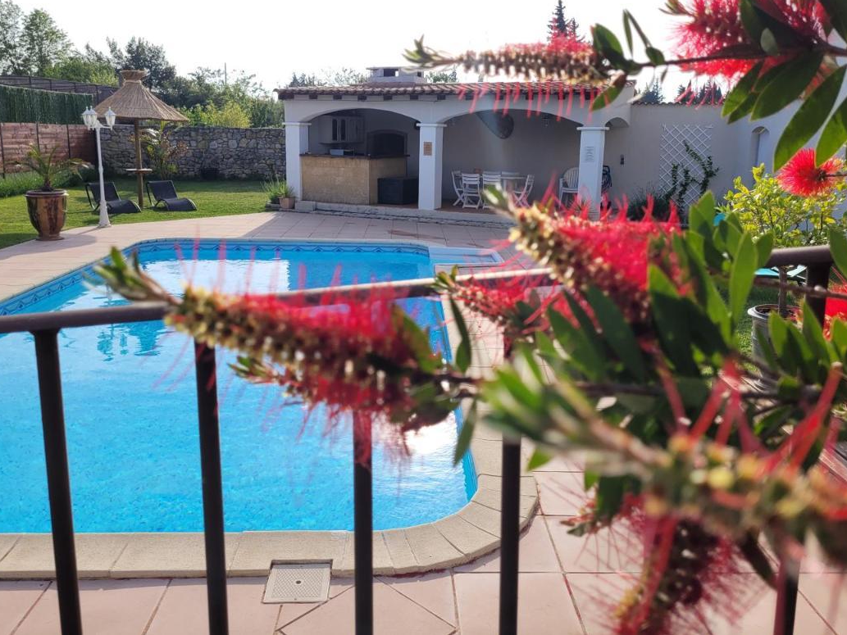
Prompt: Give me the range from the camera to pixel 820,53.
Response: Looks like 0.509 m.

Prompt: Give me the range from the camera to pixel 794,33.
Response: Looks like 0.508 m.

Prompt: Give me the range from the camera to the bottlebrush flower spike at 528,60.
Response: Looks like 0.487 m.

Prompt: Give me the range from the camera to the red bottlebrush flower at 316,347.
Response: Looks like 0.449 m.

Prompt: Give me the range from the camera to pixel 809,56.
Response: Looks like 0.510 m.

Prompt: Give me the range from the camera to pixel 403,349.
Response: Looks like 0.463 m.

